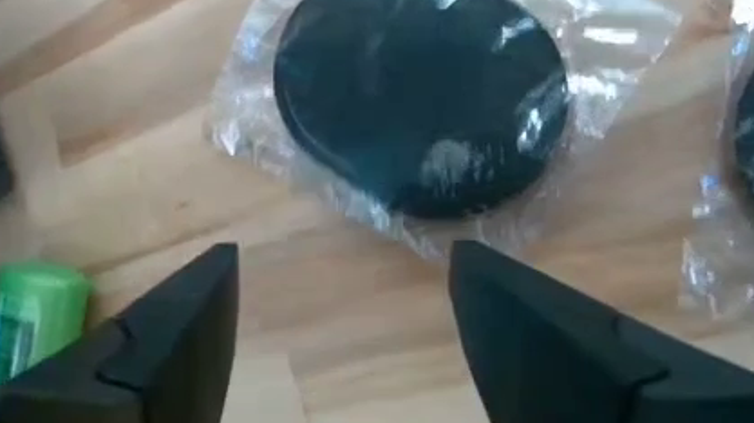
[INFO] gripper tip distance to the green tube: 15.7 cm
